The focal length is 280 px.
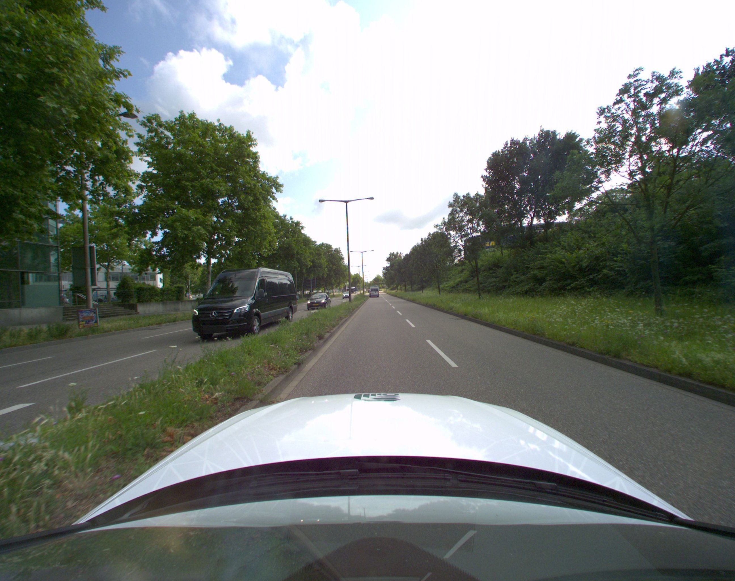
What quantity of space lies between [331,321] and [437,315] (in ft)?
23.7

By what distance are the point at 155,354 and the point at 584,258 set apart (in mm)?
19630

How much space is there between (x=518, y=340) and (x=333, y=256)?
70082 millimetres

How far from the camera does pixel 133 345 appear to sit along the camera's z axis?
9.28 meters

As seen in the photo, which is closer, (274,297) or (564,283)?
(274,297)

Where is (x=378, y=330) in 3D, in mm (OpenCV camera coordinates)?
(216, 1575, 10557)

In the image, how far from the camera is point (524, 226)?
2703 cm

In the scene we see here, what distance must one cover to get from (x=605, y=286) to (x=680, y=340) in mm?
10337

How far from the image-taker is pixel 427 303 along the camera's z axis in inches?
1006

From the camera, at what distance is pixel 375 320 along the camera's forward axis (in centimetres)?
1413

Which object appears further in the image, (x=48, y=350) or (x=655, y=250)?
(x=655, y=250)

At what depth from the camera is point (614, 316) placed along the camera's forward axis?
9.14m

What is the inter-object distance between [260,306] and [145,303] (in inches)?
1029

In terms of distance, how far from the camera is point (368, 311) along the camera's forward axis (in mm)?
20105

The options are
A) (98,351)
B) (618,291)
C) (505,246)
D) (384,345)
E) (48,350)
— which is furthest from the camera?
(505,246)

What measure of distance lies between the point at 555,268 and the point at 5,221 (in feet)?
83.9

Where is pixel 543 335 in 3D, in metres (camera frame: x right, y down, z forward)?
(4.87, 1.30, 7.82)

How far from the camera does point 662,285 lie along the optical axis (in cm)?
1156

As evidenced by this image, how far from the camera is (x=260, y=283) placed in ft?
41.6

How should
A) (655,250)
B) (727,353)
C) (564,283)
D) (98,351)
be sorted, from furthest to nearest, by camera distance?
(564,283) > (655,250) > (98,351) > (727,353)

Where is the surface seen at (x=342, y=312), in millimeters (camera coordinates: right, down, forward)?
(-1640, 1275, 15113)

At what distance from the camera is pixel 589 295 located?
45.9 feet

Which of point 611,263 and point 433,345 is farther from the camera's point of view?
point 611,263
